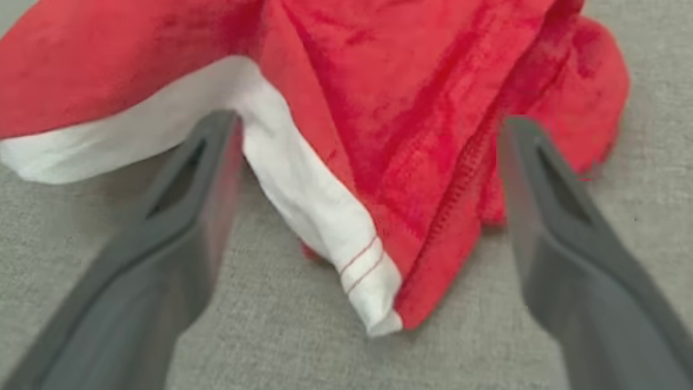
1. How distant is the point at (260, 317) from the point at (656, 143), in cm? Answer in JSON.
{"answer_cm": 14.7}
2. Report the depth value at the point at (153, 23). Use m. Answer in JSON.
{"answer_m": 0.199}
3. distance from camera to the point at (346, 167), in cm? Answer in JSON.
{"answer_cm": 18.4}
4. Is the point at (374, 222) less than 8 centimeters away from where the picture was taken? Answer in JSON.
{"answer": false}
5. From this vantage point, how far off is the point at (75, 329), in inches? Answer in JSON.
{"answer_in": 2.9}
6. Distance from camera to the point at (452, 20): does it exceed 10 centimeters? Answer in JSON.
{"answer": true}
